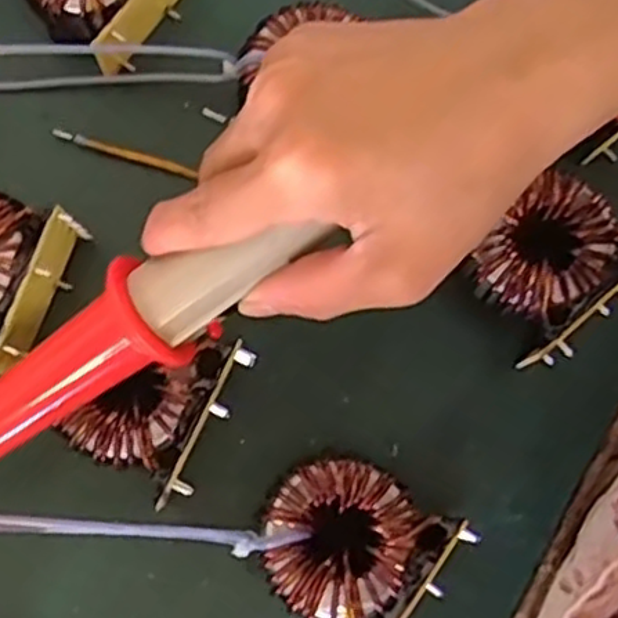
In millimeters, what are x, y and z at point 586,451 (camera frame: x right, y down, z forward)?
(127, 65, 399)

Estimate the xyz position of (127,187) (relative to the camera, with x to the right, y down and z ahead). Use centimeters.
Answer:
(-9.4, -6.3, 42.9)

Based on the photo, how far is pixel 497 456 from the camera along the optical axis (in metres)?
0.39

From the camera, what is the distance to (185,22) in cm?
42.4

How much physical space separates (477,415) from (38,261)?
0.21 metres

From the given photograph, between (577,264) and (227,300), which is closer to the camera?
(227,300)

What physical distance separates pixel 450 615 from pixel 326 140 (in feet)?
0.80

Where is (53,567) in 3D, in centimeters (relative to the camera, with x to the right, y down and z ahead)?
(-11.3, 11.4, 36.9)

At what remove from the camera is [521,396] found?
0.40m

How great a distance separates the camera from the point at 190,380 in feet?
1.16

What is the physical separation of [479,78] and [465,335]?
0.19 metres

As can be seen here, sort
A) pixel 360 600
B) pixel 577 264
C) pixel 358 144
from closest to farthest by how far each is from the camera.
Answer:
1. pixel 358 144
2. pixel 360 600
3. pixel 577 264

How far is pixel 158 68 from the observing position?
403mm

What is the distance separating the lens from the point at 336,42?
0.24 metres

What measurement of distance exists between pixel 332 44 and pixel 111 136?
8.02 inches

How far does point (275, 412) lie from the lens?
0.39m

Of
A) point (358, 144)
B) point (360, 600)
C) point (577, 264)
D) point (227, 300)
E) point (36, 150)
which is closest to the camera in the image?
point (358, 144)

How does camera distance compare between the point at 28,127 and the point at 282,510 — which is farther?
the point at 28,127

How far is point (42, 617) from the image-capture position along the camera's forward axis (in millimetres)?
365

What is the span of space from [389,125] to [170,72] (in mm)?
209

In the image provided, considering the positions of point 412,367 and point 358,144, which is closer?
point 358,144

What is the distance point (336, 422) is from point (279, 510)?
6.0cm

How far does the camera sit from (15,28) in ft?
1.43
